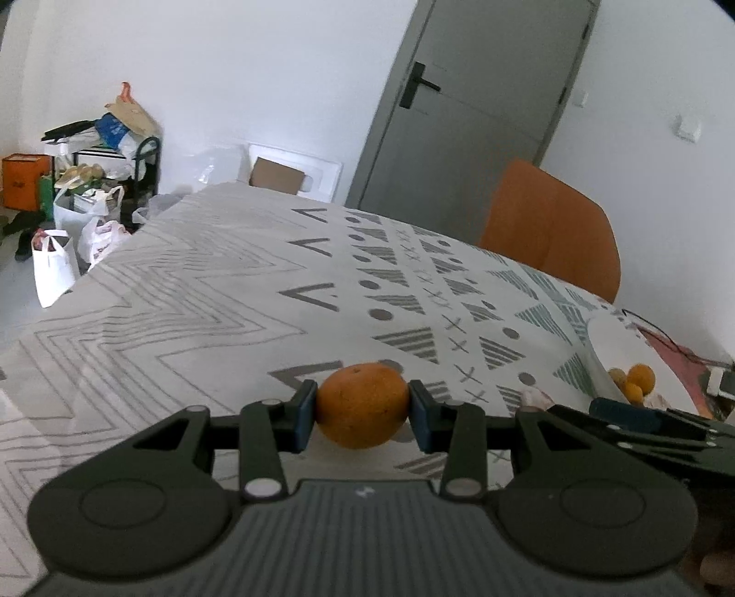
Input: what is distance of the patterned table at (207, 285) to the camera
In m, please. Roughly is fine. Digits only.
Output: 0.2
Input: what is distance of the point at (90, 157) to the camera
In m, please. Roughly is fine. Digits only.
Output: 1.1
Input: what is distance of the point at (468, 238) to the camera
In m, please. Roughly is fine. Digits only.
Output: 1.6
